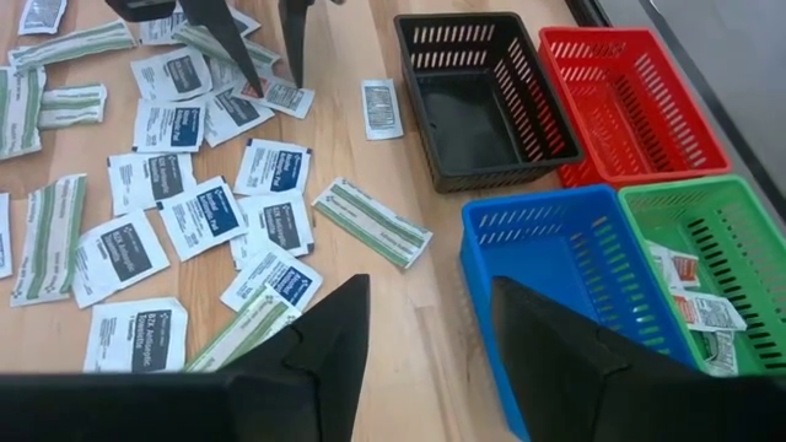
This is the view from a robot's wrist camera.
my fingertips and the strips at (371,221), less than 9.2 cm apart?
Nope.
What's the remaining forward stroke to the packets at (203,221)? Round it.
Around 17 cm.
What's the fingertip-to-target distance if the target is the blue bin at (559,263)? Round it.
Around 23 cm.
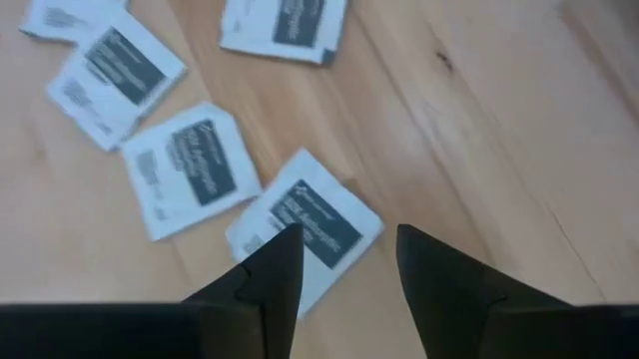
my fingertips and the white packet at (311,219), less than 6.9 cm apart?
Yep.
